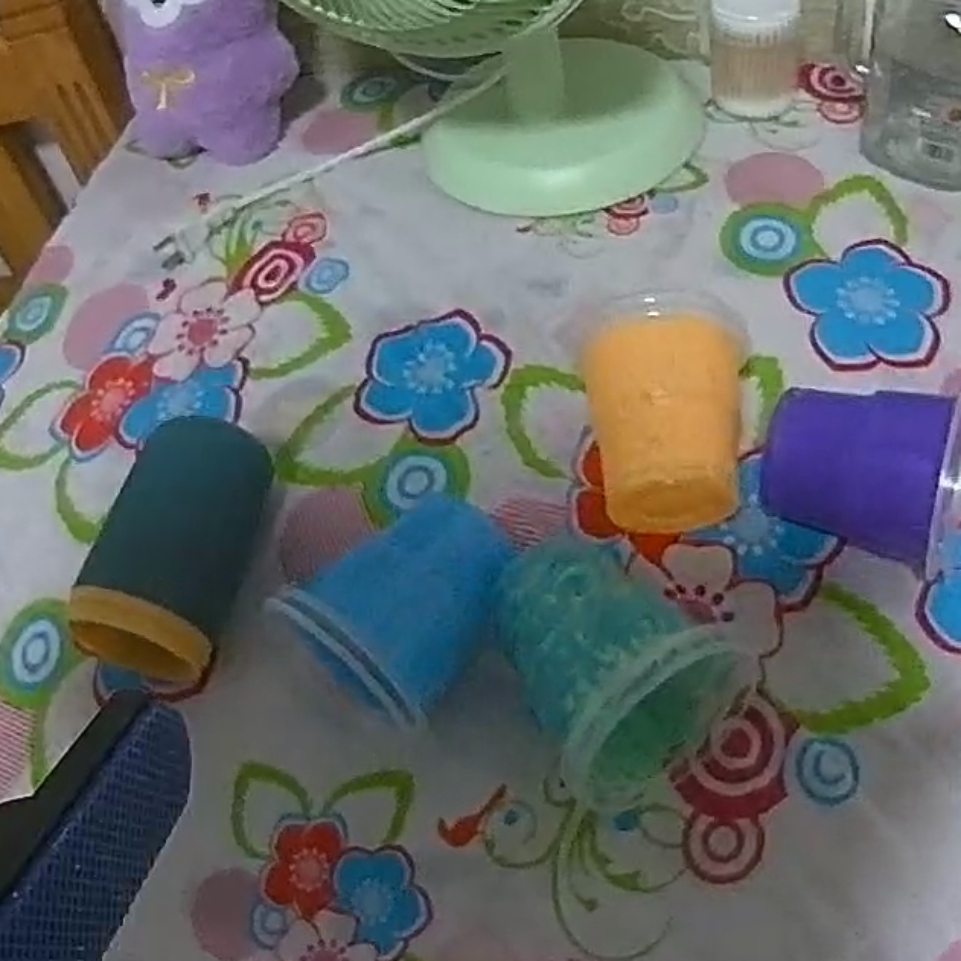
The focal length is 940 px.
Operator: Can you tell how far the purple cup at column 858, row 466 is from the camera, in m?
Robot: 0.341 m.
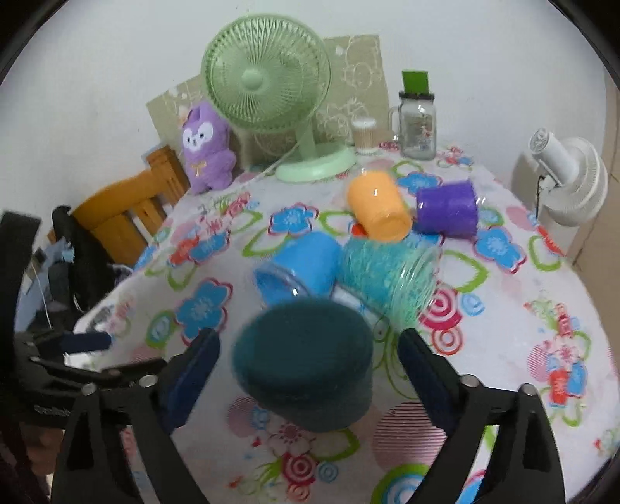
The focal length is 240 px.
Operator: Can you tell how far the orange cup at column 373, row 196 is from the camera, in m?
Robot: 0.256 m.
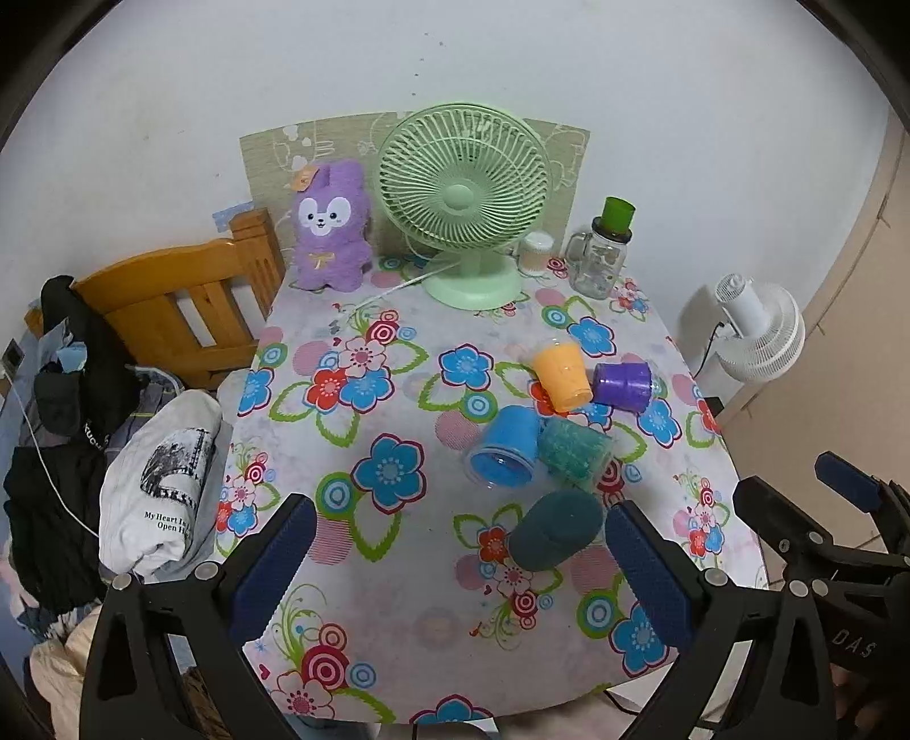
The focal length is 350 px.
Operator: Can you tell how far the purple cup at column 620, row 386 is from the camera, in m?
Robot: 0.422 m.
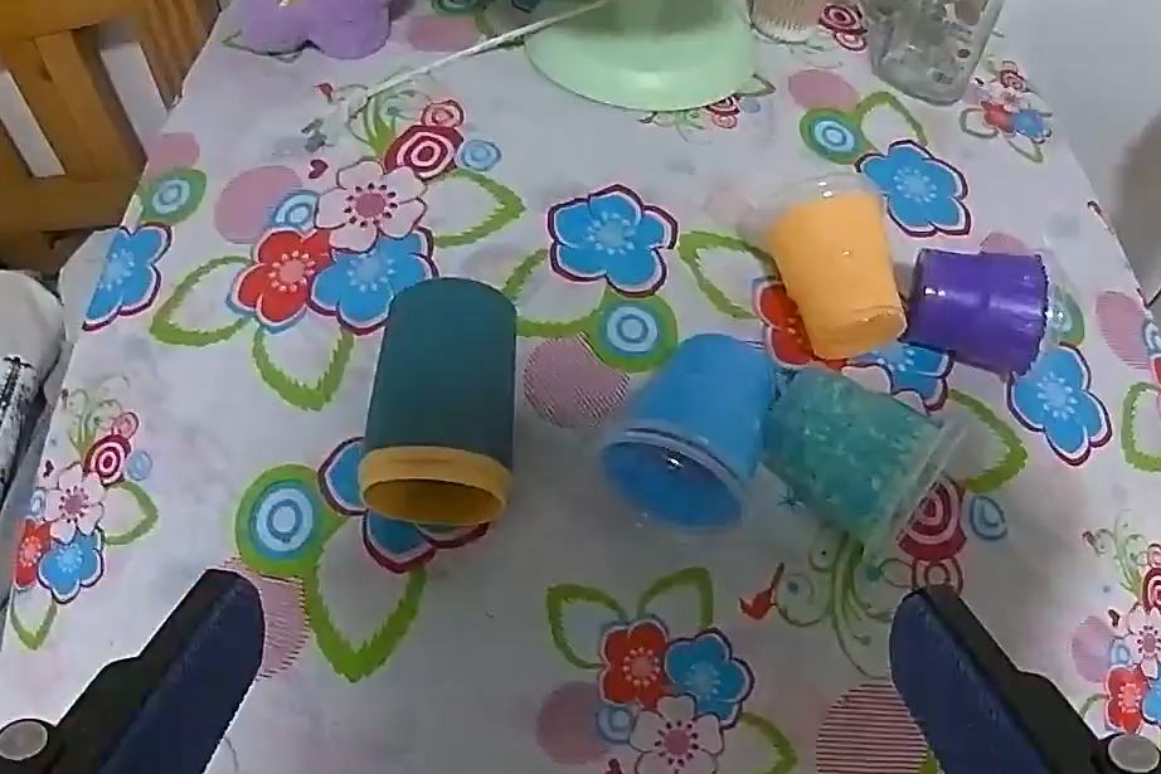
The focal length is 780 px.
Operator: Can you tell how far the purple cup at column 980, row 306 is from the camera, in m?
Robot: 0.376 m.
